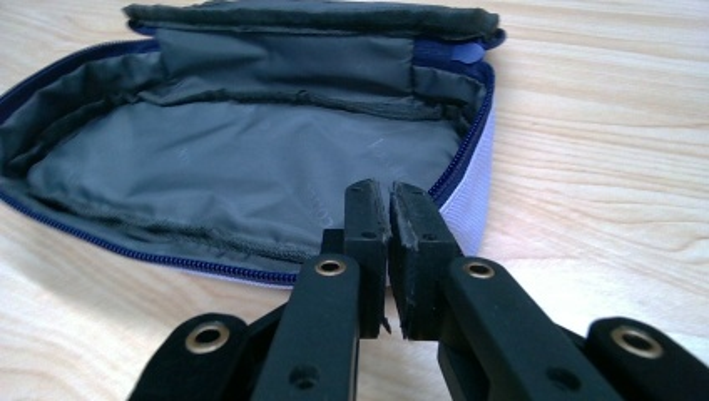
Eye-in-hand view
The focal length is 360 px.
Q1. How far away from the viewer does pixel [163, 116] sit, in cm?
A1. 21.3

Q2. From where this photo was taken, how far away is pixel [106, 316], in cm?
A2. 14.2

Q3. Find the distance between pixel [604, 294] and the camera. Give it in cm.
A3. 12.6

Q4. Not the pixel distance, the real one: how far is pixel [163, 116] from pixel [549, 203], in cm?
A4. 21.0

